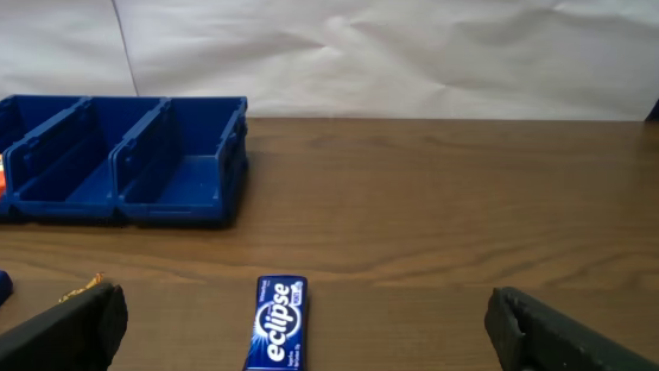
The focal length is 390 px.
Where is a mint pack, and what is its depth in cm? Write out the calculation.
Position in the image: (278, 325)
Edge pixels: (253, 326), (305, 326)
Span in pixels = 305 - 253 = 52 px
Actual span: about 3.5 cm
Distance = focal length * actual span / span in pixels = 390 * 3.5 / 52 = 26.2 cm
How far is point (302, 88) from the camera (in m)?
0.568
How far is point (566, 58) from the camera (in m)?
0.540
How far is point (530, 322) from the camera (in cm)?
8.3
